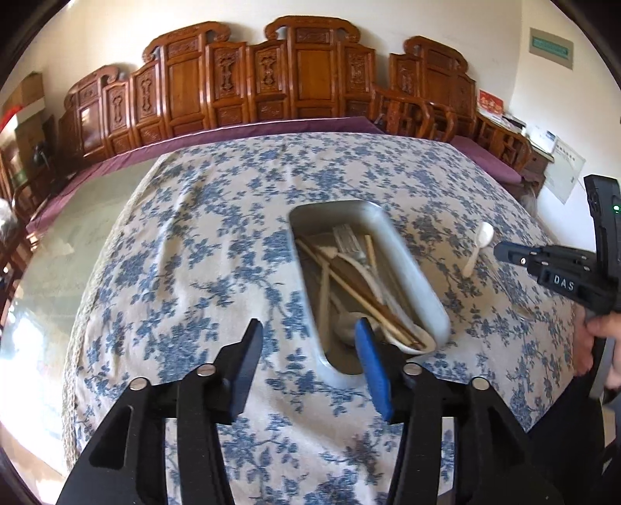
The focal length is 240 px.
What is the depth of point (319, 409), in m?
0.187
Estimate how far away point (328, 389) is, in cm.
20.0
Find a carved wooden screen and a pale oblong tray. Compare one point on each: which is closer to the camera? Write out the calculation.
Carved wooden screen: at (272, 78), depth ≈ 96.5 cm
Pale oblong tray: at (408, 268), depth ≈ 24.8 cm
Depths: 24.8 < 96.5
Closer to the camera: pale oblong tray
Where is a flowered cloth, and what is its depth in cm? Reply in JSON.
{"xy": [194, 241], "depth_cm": 32.3}
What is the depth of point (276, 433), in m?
0.170
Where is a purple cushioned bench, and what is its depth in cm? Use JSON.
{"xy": [485, 155], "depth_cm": 96.4}
